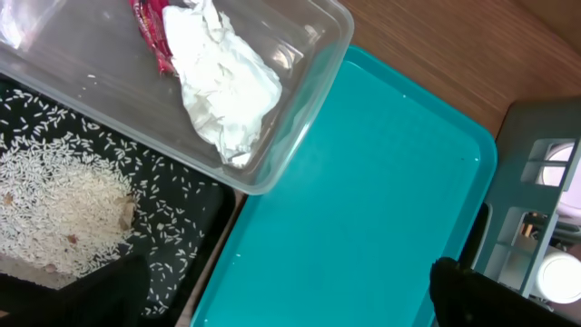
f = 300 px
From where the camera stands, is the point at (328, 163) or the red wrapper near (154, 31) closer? The red wrapper near (154, 31)
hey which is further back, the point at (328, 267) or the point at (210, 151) The point at (328, 267)
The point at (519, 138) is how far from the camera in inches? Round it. 16 inches
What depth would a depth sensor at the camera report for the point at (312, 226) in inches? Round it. 14 inches
